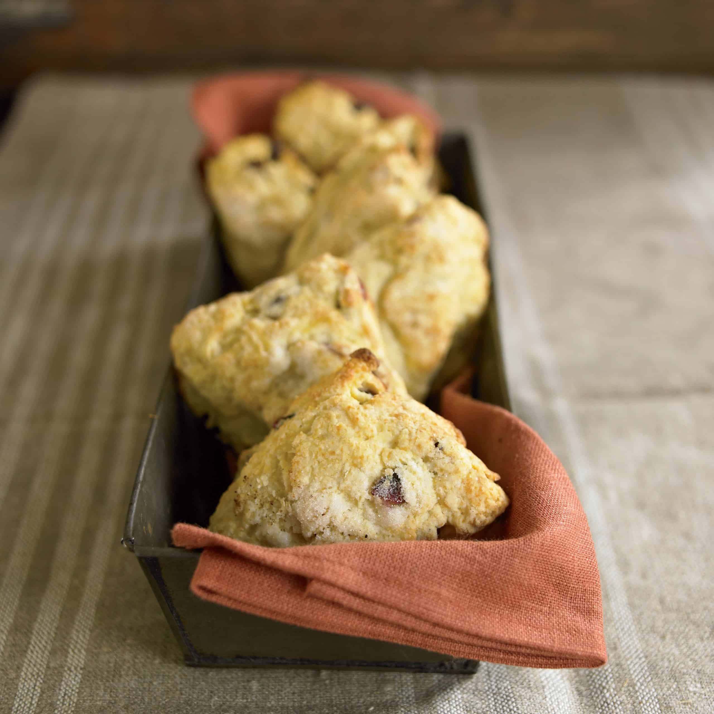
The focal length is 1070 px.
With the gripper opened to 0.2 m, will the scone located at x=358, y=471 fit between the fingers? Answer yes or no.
Yes
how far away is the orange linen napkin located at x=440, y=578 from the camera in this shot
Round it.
35 cm
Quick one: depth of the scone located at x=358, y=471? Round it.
36 cm
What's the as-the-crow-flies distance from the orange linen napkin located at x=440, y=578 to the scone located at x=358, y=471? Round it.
5 cm
